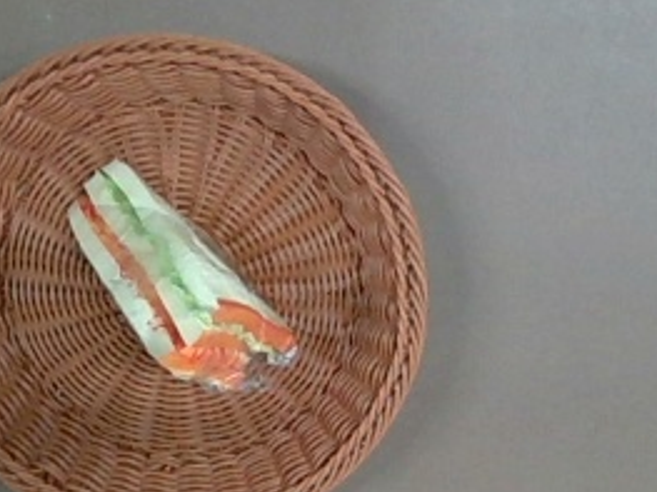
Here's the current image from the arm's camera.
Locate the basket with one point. <48, 425>
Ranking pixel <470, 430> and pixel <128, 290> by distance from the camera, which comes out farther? pixel <470, 430>
